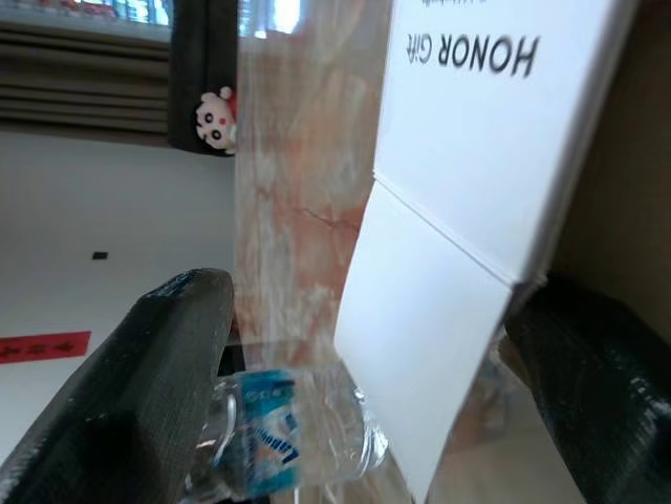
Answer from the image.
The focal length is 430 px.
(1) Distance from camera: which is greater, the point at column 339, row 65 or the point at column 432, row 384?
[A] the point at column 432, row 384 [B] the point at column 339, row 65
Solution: [B]
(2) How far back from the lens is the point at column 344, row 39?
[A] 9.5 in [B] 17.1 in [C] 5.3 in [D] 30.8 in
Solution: [A]
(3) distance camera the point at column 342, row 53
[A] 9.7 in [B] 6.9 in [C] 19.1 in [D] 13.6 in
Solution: [A]
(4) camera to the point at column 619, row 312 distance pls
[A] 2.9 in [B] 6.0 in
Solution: [A]
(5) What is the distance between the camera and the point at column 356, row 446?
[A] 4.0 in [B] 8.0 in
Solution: [B]
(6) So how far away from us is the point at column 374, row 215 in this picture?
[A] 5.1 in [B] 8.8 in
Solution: [A]
